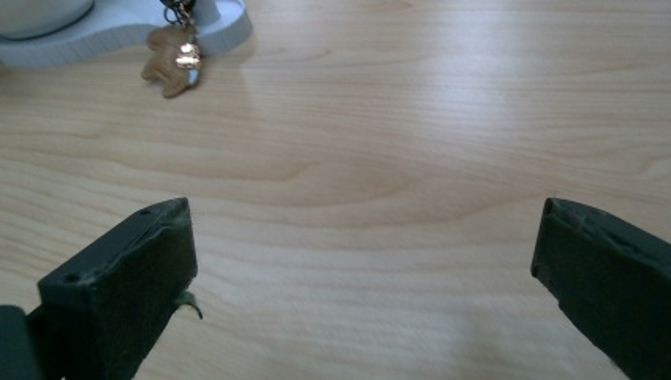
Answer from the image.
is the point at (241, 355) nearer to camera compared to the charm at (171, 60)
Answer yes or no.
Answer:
Yes.
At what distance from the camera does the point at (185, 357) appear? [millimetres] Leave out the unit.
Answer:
124
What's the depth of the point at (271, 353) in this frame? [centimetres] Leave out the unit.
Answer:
12.1
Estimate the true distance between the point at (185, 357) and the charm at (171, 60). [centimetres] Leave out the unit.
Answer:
18.2
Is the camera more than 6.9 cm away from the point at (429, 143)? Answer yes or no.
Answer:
Yes.
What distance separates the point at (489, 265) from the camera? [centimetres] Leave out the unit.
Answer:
13.1
